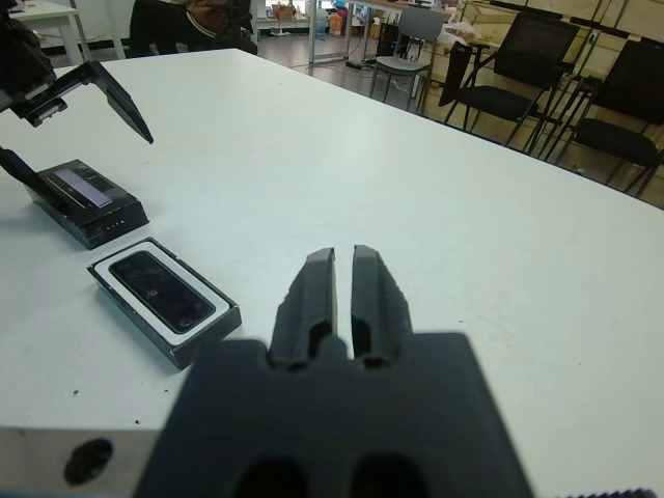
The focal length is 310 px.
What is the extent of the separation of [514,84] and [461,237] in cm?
235.4

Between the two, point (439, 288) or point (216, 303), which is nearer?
point (216, 303)

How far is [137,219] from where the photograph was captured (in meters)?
0.28

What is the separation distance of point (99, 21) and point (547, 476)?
457.2cm

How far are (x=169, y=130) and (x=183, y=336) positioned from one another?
387 mm

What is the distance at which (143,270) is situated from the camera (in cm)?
22.5

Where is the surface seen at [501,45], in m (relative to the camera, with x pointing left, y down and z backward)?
(-1.051, -1.462, -2.011)

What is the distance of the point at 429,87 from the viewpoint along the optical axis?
247.9 cm

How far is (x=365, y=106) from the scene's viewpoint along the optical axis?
25.07 inches

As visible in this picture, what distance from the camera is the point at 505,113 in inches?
73.86

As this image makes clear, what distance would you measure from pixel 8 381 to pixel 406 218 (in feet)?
1.15

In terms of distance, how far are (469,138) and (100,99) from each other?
0.65 meters

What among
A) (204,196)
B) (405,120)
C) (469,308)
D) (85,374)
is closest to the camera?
(85,374)

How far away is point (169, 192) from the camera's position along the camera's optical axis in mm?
335

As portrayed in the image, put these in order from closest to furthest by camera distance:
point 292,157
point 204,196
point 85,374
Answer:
point 85,374, point 204,196, point 292,157

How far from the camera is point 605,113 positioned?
180.4 cm

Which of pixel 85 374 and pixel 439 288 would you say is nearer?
pixel 85 374

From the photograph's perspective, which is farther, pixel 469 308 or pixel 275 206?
pixel 275 206

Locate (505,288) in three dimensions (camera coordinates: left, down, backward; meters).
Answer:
(-0.154, 0.022, -0.291)

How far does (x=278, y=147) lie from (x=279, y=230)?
0.656 feet

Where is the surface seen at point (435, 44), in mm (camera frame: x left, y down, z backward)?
(-702, -1684, -2320)

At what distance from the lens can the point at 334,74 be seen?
3.29 m

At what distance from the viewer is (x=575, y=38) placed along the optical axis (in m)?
1.74
